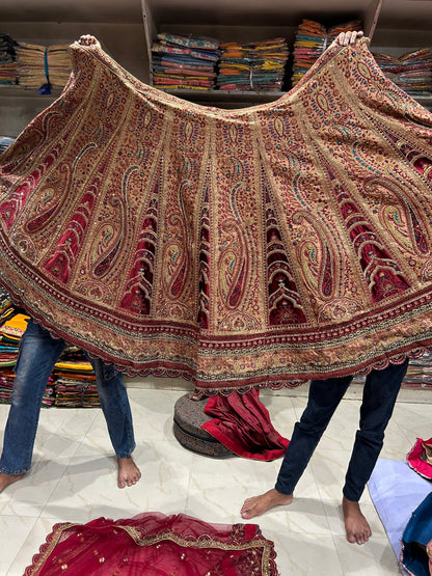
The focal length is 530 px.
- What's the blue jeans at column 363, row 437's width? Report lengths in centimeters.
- 33.9 cm
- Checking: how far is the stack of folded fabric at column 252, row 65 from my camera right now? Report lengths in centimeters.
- 270.7 cm
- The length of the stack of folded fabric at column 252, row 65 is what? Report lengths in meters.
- 0.357 m
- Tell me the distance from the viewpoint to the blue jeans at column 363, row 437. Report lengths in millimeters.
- 1937 mm
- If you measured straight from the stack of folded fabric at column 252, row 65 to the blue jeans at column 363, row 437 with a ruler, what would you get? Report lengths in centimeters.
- 187.4 cm
